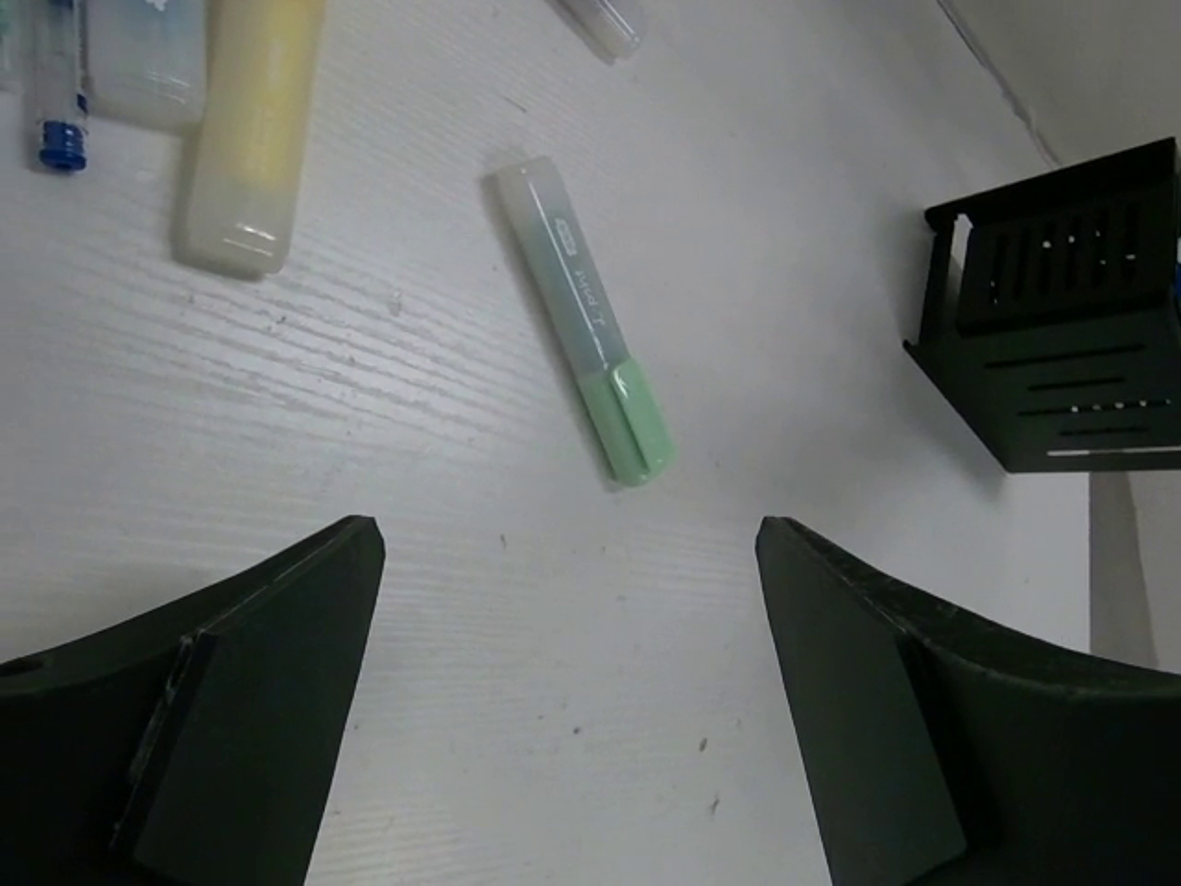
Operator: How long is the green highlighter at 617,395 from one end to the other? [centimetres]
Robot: 11.4 centimetres
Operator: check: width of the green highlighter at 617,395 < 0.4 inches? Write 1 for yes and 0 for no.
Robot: 0
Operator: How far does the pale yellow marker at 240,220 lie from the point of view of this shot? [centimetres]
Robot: 17.5 centimetres
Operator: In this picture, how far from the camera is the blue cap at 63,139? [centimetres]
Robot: 15.4 centimetres
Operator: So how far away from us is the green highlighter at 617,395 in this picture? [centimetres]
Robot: 25.0 centimetres
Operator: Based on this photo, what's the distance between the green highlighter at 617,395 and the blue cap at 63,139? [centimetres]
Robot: 16.2 centimetres
